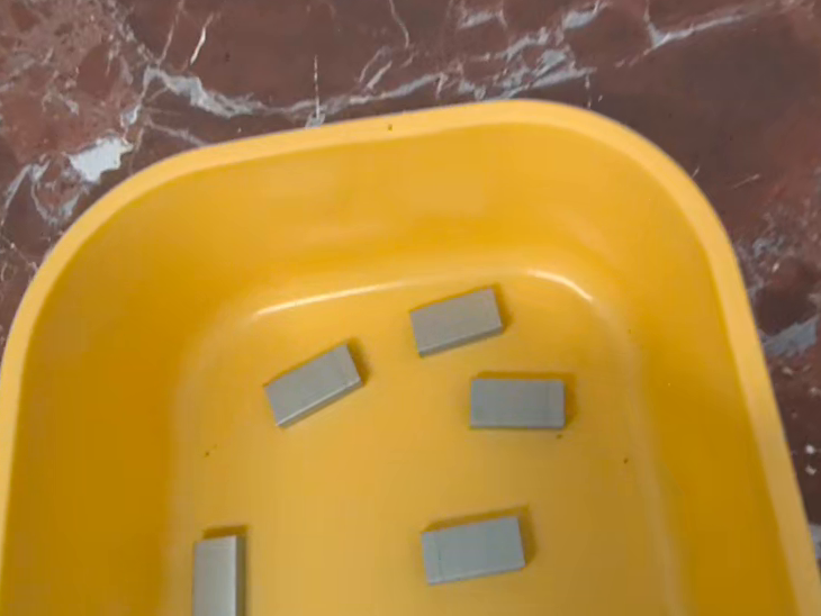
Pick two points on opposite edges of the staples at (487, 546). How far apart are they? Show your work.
Real size ≈ 2.7 cm
Edges: (423, 558), (523, 540)
Size in the image = √((523 - 423)² + (558 - 540)²) = 102 px
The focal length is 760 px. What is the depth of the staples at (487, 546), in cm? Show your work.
Depth = focal length × real size / size in the image = 760 × 2.7 / 102 = 20.1 cm
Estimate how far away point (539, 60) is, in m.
0.264
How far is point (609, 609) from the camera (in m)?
0.199
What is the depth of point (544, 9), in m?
0.271
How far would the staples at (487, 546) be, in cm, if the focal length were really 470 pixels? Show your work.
Depth = focal length × real size / size in the image = 470 × 2.7 / 102 = 12.4 cm
